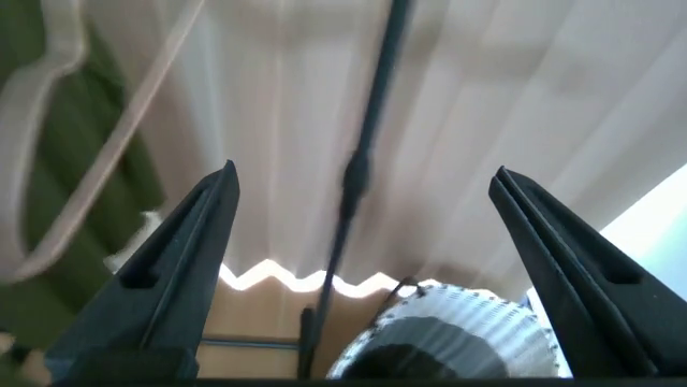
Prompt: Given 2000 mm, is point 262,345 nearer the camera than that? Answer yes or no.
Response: yes

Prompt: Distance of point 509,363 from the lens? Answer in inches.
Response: 29.0

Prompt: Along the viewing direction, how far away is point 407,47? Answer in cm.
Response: 55.1

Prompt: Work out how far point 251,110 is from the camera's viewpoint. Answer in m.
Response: 0.620

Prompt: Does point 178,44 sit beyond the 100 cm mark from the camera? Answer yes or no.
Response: no

